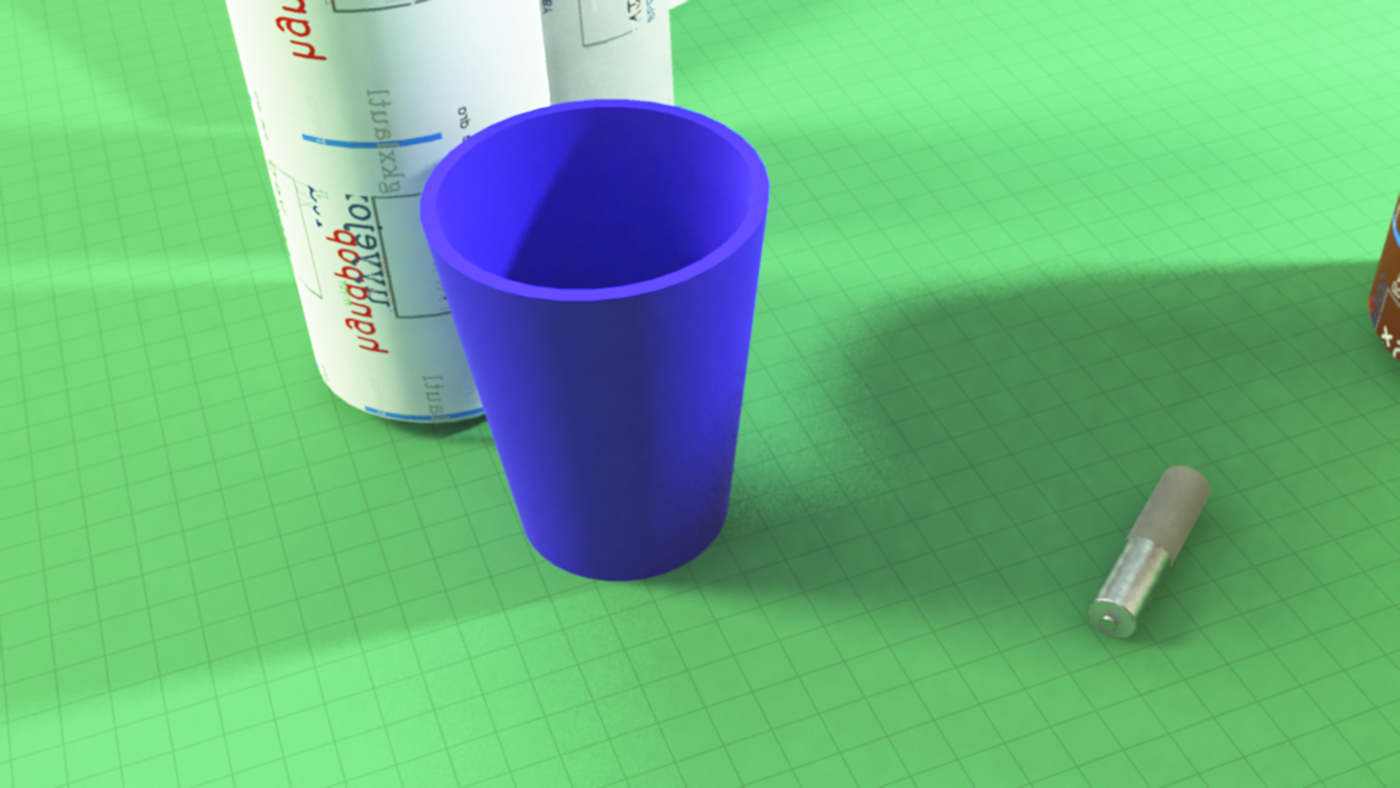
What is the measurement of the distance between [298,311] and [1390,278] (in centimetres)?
26.4

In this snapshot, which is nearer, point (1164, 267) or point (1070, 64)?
point (1164, 267)

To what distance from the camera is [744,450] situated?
0.379m

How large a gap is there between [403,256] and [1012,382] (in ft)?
0.475

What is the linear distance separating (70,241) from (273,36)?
15.8 cm

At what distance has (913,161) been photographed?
463mm

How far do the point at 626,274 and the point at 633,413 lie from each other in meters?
0.054

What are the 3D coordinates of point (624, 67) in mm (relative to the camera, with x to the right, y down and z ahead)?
(-18, -80, 407)

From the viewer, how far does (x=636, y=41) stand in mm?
406

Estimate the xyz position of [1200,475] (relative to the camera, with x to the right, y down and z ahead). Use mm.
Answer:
(106, 17, 353)

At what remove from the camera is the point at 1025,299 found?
1.363 feet

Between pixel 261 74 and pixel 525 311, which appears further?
pixel 261 74

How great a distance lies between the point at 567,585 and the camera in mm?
350

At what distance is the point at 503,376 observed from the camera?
0.311m

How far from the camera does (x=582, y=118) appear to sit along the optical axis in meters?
0.335

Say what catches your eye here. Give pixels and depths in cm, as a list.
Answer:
- battery [1148, 553]: 33.6 cm

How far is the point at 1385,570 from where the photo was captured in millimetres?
344

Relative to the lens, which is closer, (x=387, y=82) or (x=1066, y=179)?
(x=387, y=82)
